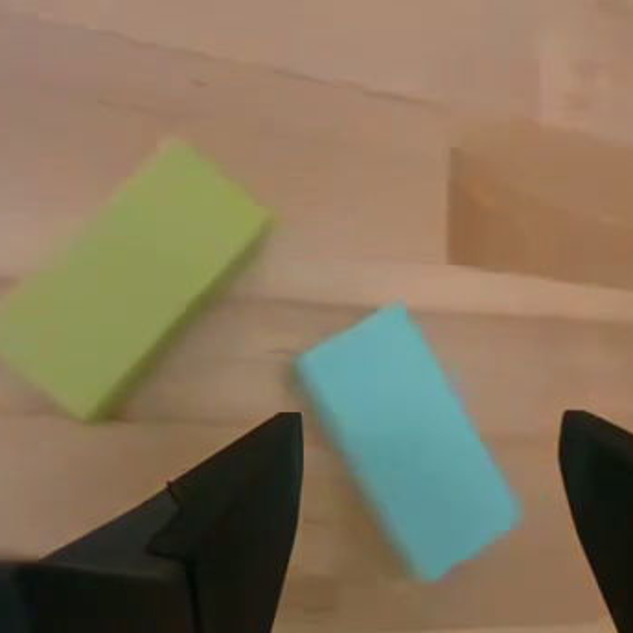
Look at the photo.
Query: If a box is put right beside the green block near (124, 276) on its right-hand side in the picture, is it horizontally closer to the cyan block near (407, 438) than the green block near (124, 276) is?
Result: yes
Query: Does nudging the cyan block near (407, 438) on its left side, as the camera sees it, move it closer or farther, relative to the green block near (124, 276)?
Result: farther
